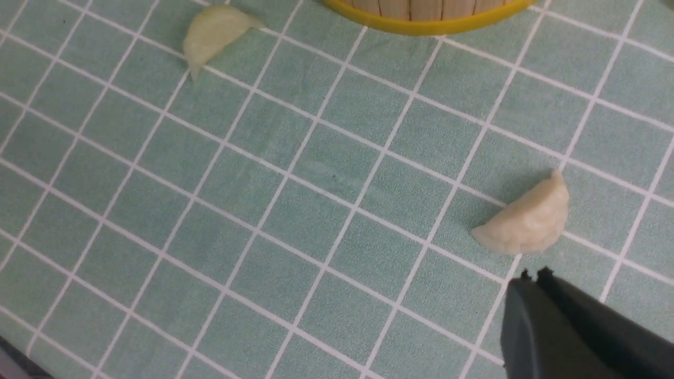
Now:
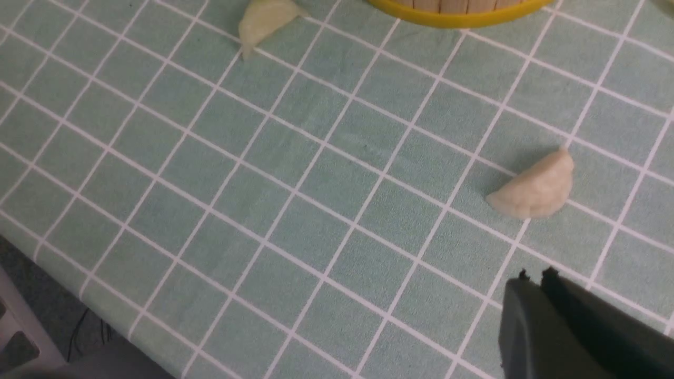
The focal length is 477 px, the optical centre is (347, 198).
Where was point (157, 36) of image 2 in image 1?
[97, 56]
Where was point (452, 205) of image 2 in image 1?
[433, 241]
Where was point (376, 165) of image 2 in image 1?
[346, 198]
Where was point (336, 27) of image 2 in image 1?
[295, 39]
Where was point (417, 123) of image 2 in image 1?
[390, 148]
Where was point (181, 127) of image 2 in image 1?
[127, 161]
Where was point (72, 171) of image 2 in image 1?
[11, 215]
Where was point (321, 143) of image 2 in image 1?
[284, 174]
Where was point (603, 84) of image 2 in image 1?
[601, 95]
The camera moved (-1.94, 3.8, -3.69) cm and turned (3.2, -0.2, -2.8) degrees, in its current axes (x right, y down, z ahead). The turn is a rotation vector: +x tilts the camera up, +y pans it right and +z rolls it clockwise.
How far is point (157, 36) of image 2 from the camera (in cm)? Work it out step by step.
Same point in image 1: (97, 56)
Lens distortion: small
Corrected for the turn = (97, 56) rotated by (-3.2, 0.2, 2.8) degrees = (109, 73)
Disparity in x = 109 − 157 = -48 px
Pixels from centre = 109 − 347 = -238 px
Depth = (focal length × move right − pixels from centre × move ahead) / disparity = (477 × (-1.94) − (-238) × (-3.69)) / (-48) = (-925.38 − 878.22) / (-48) = -1803.6 / (-48) = 37.6 cm
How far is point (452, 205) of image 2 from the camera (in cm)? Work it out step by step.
Same point in image 1: (433, 241)
Lens distortion: small
Corrected for the turn = (433, 241) rotated by (-3.2, 0.2, 2.8) degrees = (432, 272)
Disparity in y = 272 − 205 = 67 px
Pixels from centre = 272 − 198 = 74 px
Depth = (focal length × move down − pixels from centre × move ahead) / disparity = (477 × 3.8 − 74 × (-3.69)) / 67 = (1812.6 − (-273.06)) / 67 = 2085.66 / 67 = 31.1 cm
